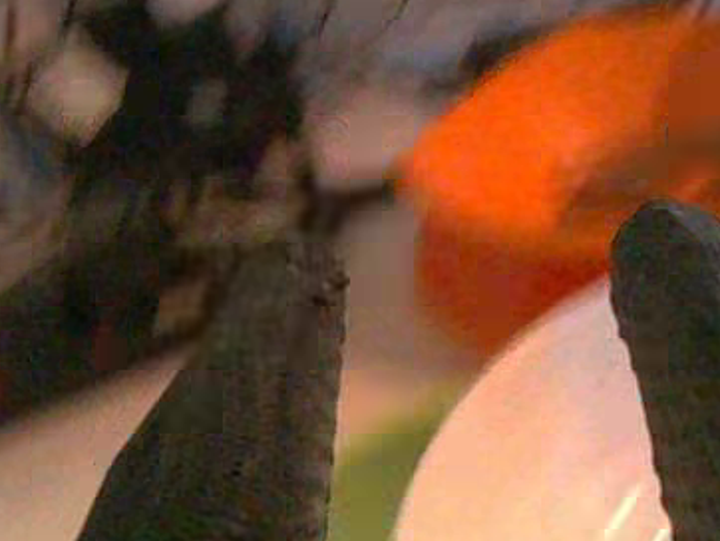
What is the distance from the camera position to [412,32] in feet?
1.809

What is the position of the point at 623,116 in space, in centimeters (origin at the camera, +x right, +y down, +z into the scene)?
(12.9, -7.5, 38.0)

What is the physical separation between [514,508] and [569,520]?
18 millimetres

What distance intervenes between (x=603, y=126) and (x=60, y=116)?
1.125ft

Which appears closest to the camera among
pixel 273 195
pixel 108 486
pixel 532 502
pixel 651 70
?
pixel 108 486

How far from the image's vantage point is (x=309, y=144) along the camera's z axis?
1.890ft

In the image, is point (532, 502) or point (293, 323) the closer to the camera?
point (293, 323)

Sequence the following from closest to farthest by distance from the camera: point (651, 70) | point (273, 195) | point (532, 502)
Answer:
point (532, 502)
point (651, 70)
point (273, 195)

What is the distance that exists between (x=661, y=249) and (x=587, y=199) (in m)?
0.281

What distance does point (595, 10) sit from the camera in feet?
1.609

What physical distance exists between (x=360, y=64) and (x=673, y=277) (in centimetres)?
52.0

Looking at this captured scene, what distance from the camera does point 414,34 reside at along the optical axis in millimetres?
551

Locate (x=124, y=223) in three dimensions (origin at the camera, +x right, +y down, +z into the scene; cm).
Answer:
(-12.5, -2.5, 43.9)

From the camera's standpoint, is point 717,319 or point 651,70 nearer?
point 717,319

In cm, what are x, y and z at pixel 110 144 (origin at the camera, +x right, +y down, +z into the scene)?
(-16.2, -8.3, 53.4)

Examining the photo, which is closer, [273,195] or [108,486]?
[108,486]

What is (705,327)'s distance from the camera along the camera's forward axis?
2.85 inches

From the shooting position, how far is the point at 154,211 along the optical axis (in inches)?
20.12

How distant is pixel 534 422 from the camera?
19.7 centimetres

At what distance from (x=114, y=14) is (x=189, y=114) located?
9.0 centimetres

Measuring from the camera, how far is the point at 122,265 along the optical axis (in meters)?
0.423

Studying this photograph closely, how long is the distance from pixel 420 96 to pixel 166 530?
524mm

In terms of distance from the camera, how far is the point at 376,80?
1.910ft
